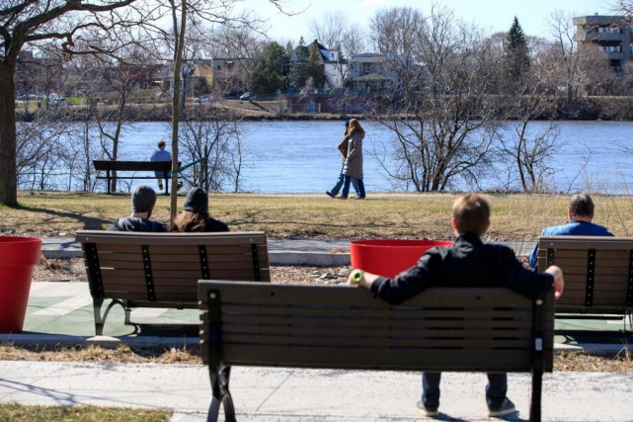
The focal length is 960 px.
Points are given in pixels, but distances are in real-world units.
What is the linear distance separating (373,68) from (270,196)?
31762mm

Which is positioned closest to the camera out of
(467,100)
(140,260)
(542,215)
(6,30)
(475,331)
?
(475,331)

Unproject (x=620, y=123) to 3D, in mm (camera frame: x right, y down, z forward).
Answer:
(21024, -6075, 66500)

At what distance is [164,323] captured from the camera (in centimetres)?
827

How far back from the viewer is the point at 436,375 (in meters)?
5.26

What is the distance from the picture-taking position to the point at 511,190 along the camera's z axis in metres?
24.8

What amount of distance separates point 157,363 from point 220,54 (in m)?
10.5

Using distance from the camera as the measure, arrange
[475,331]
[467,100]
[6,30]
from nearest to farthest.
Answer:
[475,331]
[6,30]
[467,100]

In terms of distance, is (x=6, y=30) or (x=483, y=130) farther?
(x=483, y=130)

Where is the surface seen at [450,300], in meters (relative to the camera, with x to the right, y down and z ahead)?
(0.65, 0.43, 4.62)

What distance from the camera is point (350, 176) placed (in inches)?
783

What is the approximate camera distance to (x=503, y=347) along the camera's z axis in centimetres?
471

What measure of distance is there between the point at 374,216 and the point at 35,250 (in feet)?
25.2

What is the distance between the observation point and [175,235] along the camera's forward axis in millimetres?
7047

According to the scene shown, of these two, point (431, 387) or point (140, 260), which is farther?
point (140, 260)

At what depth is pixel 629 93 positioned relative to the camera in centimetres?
6056

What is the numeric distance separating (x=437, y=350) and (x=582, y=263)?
284 centimetres

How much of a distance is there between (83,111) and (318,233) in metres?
32.9

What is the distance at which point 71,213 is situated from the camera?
15414mm

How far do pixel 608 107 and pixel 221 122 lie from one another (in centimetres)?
3210

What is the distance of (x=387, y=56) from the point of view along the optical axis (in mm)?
34594

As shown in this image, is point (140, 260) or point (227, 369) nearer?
point (227, 369)

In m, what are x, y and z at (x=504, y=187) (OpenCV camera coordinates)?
(5.73, -0.72, 29.39)
